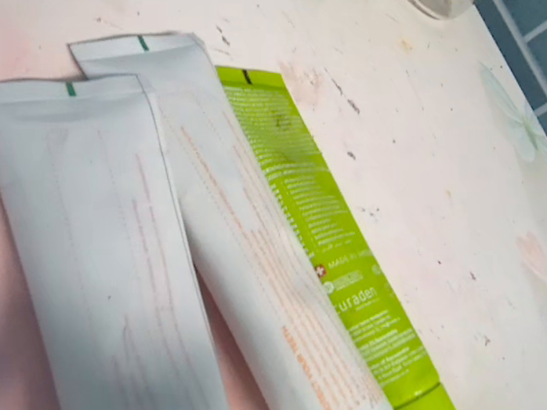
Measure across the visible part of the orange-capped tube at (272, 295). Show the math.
Actual size ≈ 3.3 cm
Edge pixels: (226, 321), (316, 272)
Size in the image = √((316 − 226)² + (321 − 272)²) = 102 px
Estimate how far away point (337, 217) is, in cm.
19.5
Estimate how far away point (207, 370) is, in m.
0.141
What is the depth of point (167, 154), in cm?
16.0
